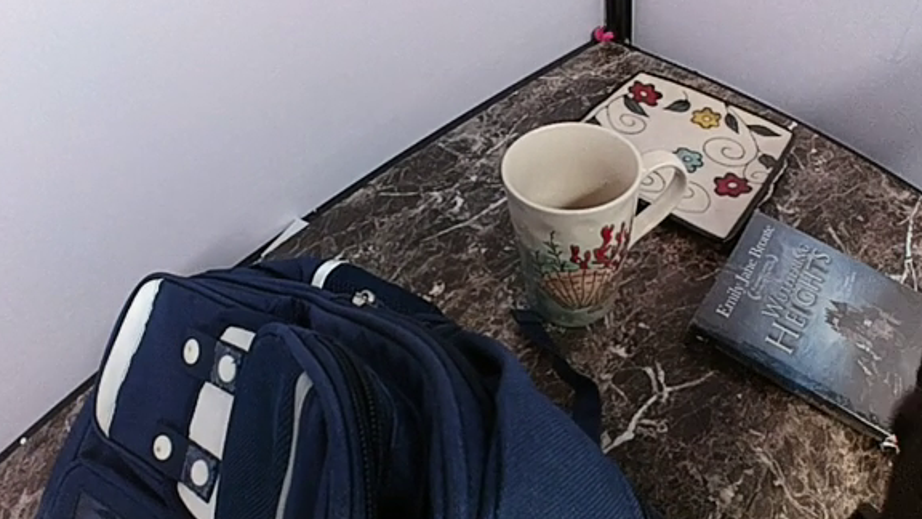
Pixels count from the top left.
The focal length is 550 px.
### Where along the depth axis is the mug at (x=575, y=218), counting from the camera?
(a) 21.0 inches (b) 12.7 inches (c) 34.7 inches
b

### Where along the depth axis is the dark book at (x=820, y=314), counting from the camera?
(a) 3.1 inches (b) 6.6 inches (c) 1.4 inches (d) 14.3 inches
d

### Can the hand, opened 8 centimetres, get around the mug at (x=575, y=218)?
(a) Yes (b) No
b

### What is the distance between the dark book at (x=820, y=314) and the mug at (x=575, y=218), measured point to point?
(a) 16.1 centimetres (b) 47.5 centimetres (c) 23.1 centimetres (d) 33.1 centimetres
c

